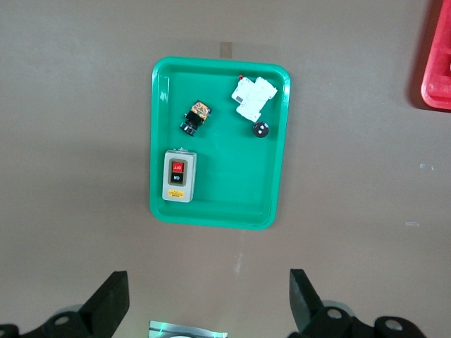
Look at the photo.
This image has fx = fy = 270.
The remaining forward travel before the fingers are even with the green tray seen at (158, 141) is 388 mm.
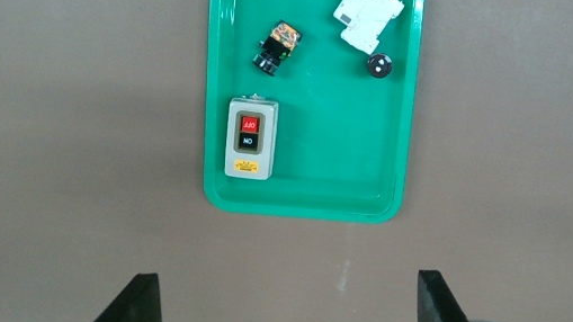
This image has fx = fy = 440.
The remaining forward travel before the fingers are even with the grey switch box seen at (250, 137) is 375 mm.
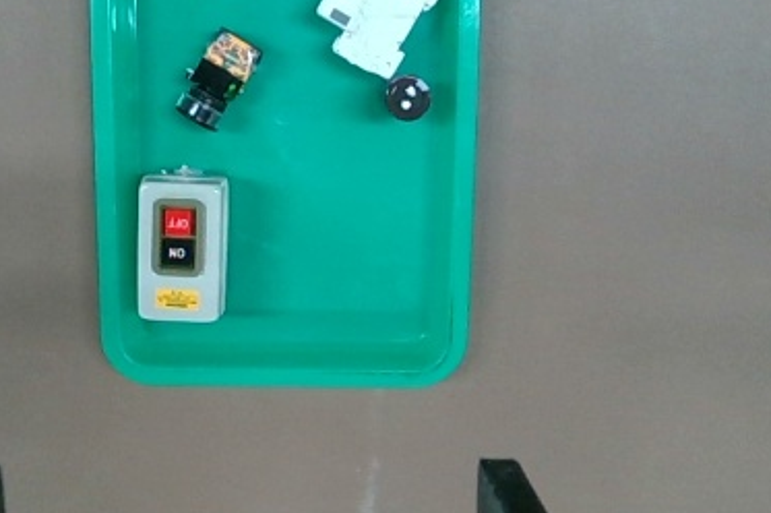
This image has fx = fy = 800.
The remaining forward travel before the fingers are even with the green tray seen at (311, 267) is 428 mm.
